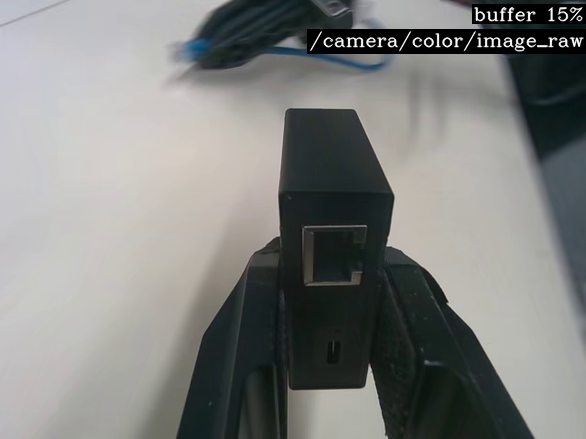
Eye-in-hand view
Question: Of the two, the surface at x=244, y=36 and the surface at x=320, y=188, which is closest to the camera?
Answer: the surface at x=320, y=188

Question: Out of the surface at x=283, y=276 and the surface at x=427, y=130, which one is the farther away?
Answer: the surface at x=427, y=130

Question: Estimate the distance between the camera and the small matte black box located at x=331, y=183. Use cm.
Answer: 6.5 centimetres

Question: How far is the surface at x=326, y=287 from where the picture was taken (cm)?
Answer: 7.2 centimetres

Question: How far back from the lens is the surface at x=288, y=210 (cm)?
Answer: 6.6 centimetres

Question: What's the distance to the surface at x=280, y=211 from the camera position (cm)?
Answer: 6.6 centimetres

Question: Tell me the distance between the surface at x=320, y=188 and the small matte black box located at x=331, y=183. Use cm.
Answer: 0.3 centimetres

